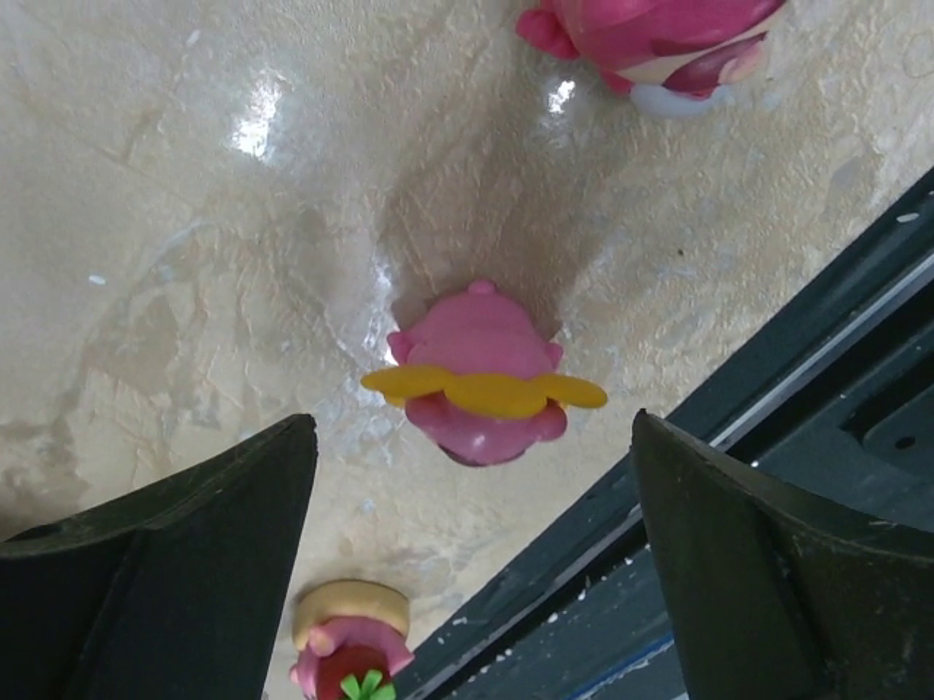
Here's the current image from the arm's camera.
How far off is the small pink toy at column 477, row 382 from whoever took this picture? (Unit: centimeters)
Approximately 12 centimeters
